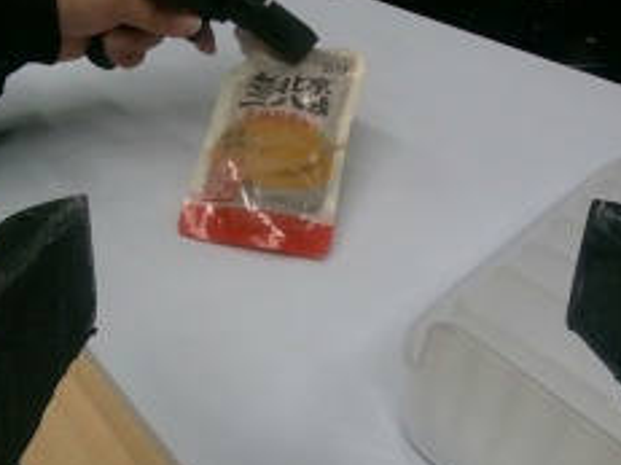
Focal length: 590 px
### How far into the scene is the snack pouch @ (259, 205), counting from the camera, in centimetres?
about 35.1 cm

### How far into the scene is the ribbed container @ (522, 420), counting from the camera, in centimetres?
about 17.8 cm

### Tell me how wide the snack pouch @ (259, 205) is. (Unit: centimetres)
about 8.9 cm

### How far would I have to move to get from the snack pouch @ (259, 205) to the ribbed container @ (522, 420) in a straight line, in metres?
about 0.203 m

